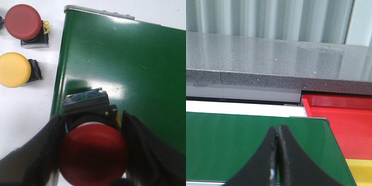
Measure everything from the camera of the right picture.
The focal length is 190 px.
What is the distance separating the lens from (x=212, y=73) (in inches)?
19.53

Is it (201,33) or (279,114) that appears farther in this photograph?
(201,33)

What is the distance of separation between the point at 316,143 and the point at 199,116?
0.209 metres

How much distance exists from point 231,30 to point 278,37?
244 mm

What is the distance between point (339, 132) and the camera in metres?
0.459

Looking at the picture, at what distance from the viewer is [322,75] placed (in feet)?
1.771

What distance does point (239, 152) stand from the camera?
0.272m

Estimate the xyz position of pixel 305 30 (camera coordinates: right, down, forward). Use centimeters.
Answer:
(13.7, -32.8, 99.6)

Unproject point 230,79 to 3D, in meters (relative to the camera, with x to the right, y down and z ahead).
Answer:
(-0.128, -0.035, 0.504)

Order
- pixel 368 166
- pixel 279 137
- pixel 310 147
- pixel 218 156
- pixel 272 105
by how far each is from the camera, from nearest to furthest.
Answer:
pixel 279 137, pixel 218 156, pixel 310 147, pixel 368 166, pixel 272 105

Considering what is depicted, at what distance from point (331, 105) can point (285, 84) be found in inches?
6.02

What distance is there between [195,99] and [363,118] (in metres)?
0.474

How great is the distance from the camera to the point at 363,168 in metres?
0.326

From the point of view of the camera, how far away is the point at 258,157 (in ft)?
0.264

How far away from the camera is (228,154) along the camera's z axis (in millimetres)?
267

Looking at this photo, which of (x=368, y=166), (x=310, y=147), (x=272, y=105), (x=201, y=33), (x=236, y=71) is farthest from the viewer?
(x=201, y=33)

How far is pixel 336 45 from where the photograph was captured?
1.000m

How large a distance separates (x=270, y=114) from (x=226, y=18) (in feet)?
2.099

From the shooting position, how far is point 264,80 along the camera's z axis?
1.666 feet

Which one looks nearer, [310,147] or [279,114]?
[310,147]

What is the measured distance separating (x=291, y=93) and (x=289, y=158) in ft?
1.529

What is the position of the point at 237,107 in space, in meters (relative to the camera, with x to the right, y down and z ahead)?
(-0.113, 0.041, 0.521)

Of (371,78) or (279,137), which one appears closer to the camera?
(279,137)
